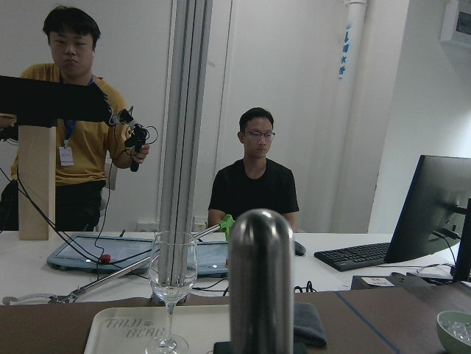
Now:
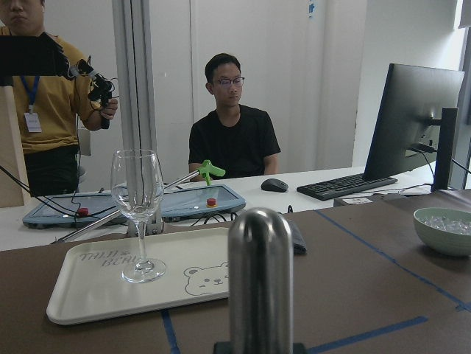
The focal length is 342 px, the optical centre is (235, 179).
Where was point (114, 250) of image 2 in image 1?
[138, 318]
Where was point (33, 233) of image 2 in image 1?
[55, 275]
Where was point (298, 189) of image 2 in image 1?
[315, 255]
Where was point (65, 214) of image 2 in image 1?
[88, 259]
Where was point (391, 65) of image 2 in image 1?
[422, 156]
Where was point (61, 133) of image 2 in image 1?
[91, 168]
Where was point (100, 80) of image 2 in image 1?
[138, 128]
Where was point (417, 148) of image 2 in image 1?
[440, 233]
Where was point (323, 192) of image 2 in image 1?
[341, 261]
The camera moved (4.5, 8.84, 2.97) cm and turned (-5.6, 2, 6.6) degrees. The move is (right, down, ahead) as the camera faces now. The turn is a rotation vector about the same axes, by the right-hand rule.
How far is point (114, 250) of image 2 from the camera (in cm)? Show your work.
Same point in image 1: (138, 318)
Lens distortion: small
Corrected for the turn = (138, 318) rotated by (5.6, -2, -6.6) degrees = (143, 292)
Parallax in y = 292 - 250 = 42 px
Pixels from centre = 292 - 179 = 113 px
Depth = (focal length * move down - pixels from centre * move ahead) / parallax = (342 * 8.84 - 113 * 2.97) / 42 = (3023.28 - 335.61) / 42 = 2687.67 / 42 = 64.0 cm
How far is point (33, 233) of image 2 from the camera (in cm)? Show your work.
Same point in image 1: (55, 275)
Lens distortion: small
Corrected for the turn = (55, 275) rotated by (5.6, -2, -6.6) degrees = (55, 262)
Parallax in y = 262 - 233 = 29 px
Pixels from centre = 262 - 179 = 83 px
Depth = (focal length * move down - pixels from centre * move ahead) / parallax = (342 * 8.84 - 83 * 2.97) / 29 = (3023.28 - 246.51) / 29 = 2776.77 / 29 = 95.8 cm
